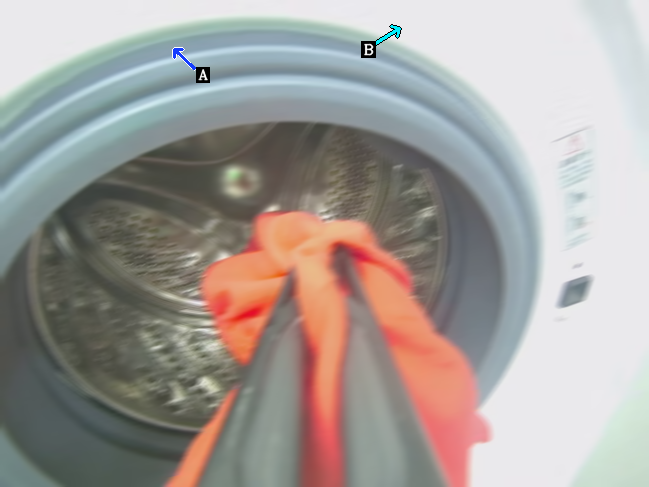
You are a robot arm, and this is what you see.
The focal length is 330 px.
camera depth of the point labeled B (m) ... 0.125
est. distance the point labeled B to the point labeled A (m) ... 0.083
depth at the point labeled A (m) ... 0.114
